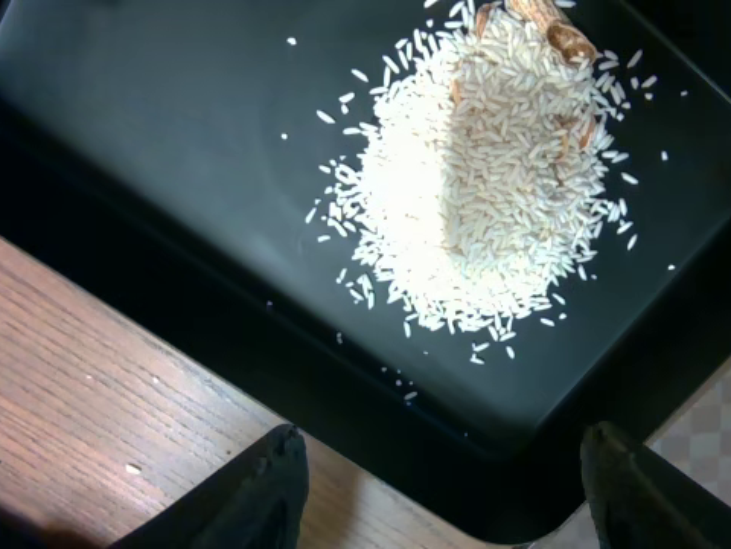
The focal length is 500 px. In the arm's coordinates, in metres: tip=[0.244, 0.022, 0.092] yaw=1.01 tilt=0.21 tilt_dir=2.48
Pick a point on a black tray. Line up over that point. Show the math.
Black tray: pixel (134, 101)
Going straight down, the gripper lands at: (433, 299)
Offset right in the image ≈ -0.108 m
Offset up in the image ≈ 0.073 m
Image right, in the arm's axes = (cos(yaw), sin(yaw)) = (cos(1.01), sin(1.01)) = (0.532, 0.847)
Image up, in the arm's axes = (-sin(yaw), cos(yaw)) = (-0.847, 0.532)
Move = offset right * image right + offset up * image up = -0.108 * (0.532, 0.847) + 0.073 * (-0.847, 0.532) = (-0.119, -0.053) m
Target = tip + move = (0.244, 0.022) + (-0.119, -0.053) = (0.125, -0.031) m
Distance to move = sqrt((-0.119)^2 + (-0.053)^2) = 0.130 m
Already lined up (within 0.02 m)? 0.130 >= 0.02, so no
